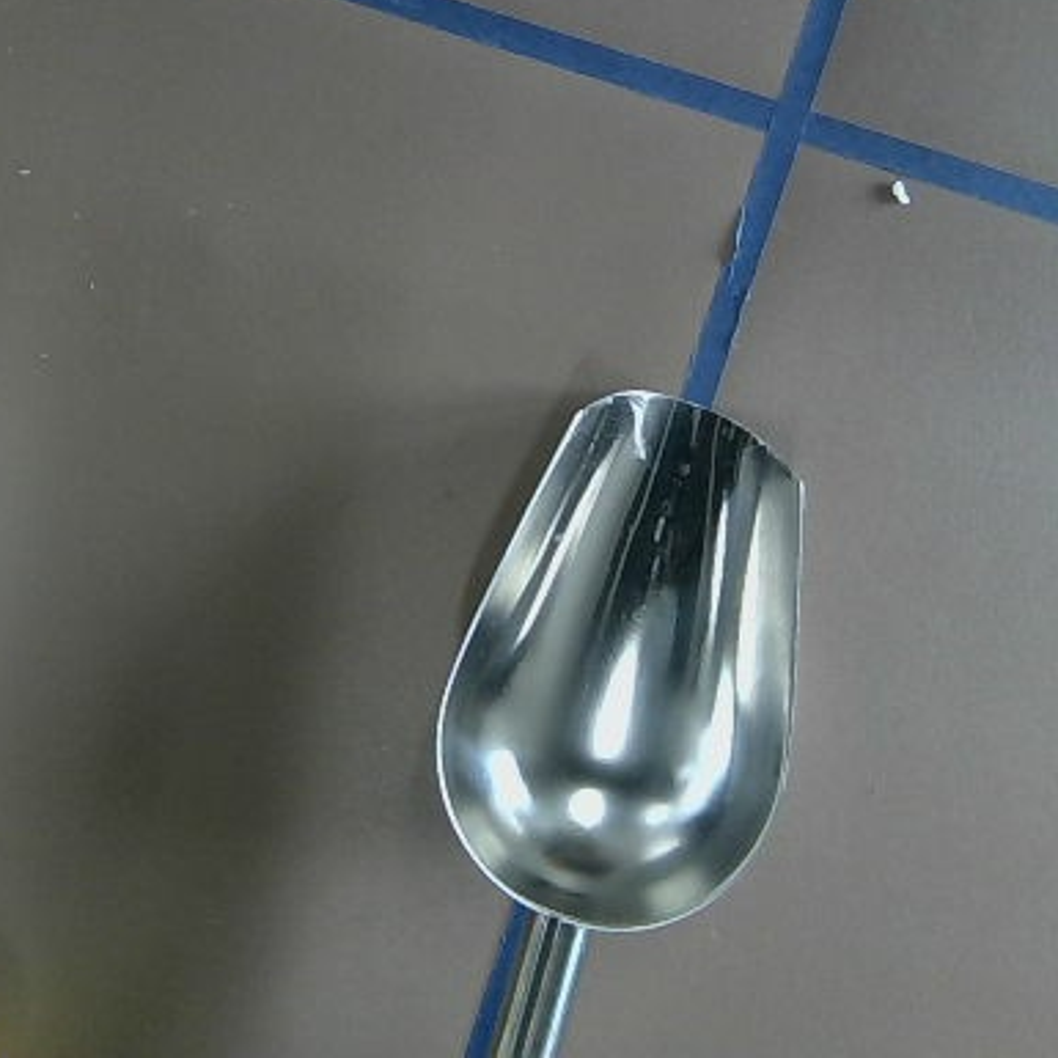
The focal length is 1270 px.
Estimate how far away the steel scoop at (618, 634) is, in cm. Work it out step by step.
True size ≈ 15.3 cm
Edge pixels: (602, 928), (632, 395)
Apparent size = √((632 - 602)² + (928 - 395)²) = 534 px
Depth = focal length × true size / apparent size = 1270 × 15.3 / 534 = 36.4 cm
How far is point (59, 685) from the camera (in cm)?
39.0
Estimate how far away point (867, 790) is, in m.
0.388
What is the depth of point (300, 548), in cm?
38.8
